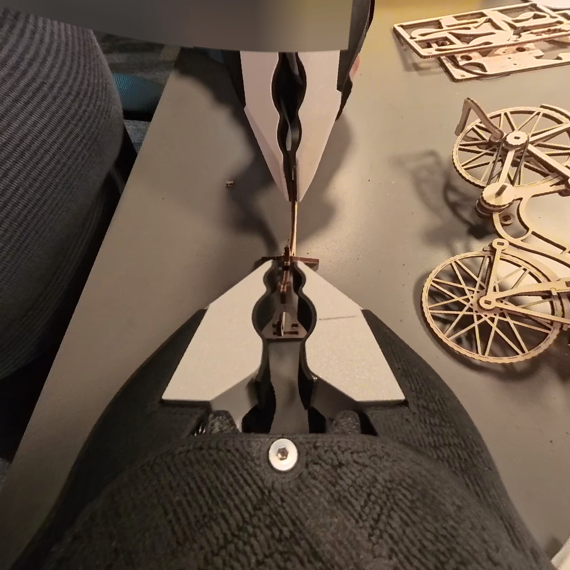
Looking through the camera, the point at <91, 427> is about 140 millimeters away.
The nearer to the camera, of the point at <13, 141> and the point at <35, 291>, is the point at <13, 141>.
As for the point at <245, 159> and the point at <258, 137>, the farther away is the point at <245, 159>.
